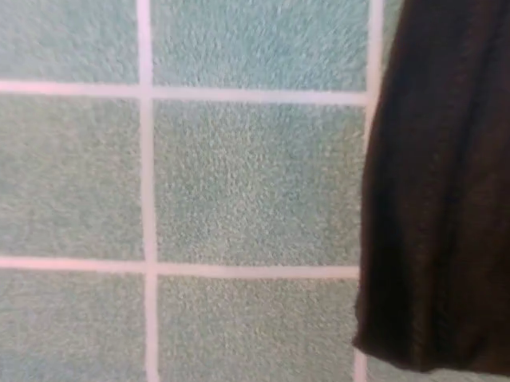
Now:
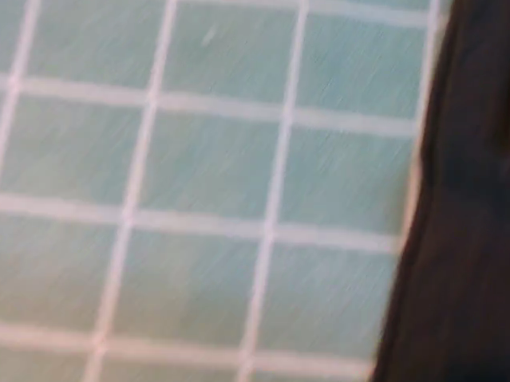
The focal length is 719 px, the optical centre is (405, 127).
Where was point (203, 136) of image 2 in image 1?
out of view
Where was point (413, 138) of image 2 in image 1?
out of view
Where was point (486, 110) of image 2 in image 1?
out of view
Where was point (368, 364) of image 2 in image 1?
out of view
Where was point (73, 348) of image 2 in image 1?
out of view
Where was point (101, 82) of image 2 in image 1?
out of view
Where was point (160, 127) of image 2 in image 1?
out of view
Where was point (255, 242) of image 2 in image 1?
out of view
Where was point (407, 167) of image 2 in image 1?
out of view
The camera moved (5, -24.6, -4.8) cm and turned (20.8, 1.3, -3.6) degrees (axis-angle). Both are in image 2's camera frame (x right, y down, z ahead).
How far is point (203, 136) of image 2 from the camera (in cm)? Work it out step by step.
In image 1: out of view, so can't triangulate
Depth: about 25.1 cm
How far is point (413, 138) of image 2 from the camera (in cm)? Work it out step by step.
In image 1: out of view, so can't triangulate
Depth: about 25.2 cm
